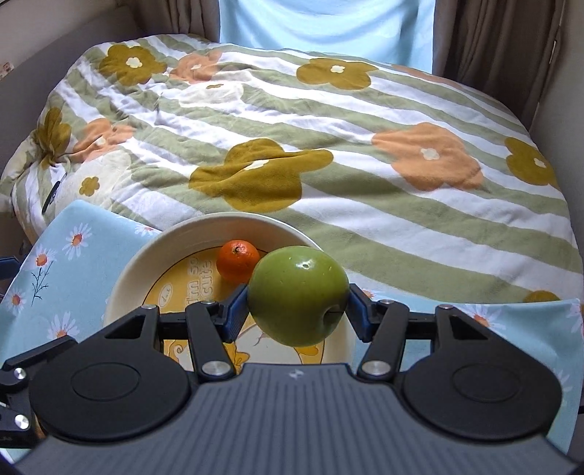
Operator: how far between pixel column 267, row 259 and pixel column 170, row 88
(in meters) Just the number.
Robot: 1.012
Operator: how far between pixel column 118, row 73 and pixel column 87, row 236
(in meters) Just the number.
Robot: 0.949
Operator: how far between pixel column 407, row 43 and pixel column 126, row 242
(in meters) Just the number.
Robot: 1.386
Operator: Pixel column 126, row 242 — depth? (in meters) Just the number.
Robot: 0.262
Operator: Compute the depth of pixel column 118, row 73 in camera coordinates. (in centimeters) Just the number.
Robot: 80.6
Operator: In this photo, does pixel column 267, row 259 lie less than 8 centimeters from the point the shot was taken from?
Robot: no
